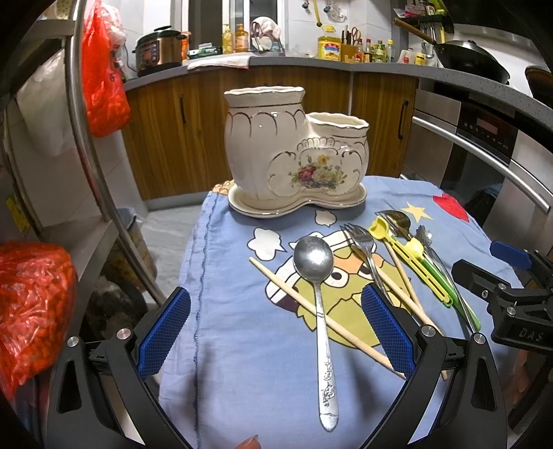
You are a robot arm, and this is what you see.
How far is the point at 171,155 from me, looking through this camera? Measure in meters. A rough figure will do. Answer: 0.96 m
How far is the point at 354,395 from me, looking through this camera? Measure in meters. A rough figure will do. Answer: 0.11 m
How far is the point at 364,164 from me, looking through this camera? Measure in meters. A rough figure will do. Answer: 0.23 m
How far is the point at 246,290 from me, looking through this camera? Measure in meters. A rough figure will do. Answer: 0.18 m
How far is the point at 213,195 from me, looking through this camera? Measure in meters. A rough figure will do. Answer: 0.30 m
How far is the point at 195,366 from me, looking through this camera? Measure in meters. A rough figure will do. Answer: 0.12 m
